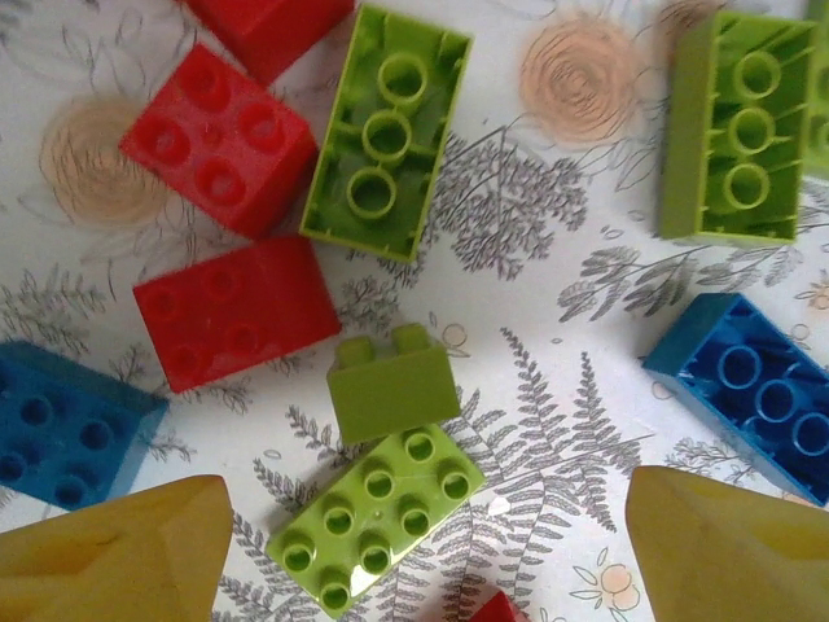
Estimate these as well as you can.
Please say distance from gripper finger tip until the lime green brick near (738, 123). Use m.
Approximately 0.141 m

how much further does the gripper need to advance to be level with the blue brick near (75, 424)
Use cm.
Approximately 3.7 cm

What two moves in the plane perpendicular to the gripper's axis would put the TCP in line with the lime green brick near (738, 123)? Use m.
Right by 0.093 m, up by 0.057 m

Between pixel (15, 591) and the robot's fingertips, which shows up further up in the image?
The robot's fingertips

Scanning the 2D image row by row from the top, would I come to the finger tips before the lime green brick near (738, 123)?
Nope

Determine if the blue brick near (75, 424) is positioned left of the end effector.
Yep

